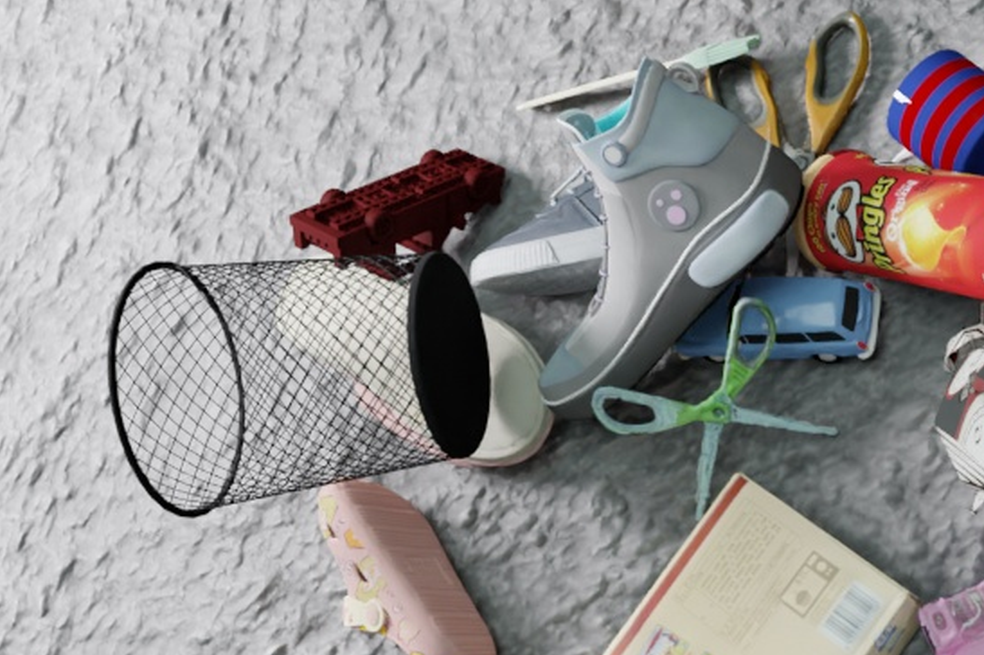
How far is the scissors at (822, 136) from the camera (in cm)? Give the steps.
Opposite edges: (706, 71), (800, 271)
Real size across the view ≈ 16.4 cm
Size in the image = sqrt((800 - 706)^2 + (271 - 71)^2) = 221 px
Focal length ≈ 1650 px
Depth = focal length * real size / size in the image = 1650 * 16.4 / 221 = 122.4 cm
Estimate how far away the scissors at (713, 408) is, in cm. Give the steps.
Opposite edges: (605, 428), (777, 319)
Real size across the view ≈ 13.9 cm
Size in the image = sqrt((777 - 605)^2 + (428 - 319)^2) = 204 px
Depth = focal length * real size / size in the image = 1650 * 13.9 / 204 = 112.4 cm
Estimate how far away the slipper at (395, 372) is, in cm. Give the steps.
Opposite edges: (306, 260), (523, 462)
Real size across the view ≈ 22.8 cm
Size in the image = sqrt((523 - 306)^2 + (462 - 260)^2) = 296 px
Depth = focal length * real size / size in the image = 1650 * 22.8 / 296 = 127.1 cm
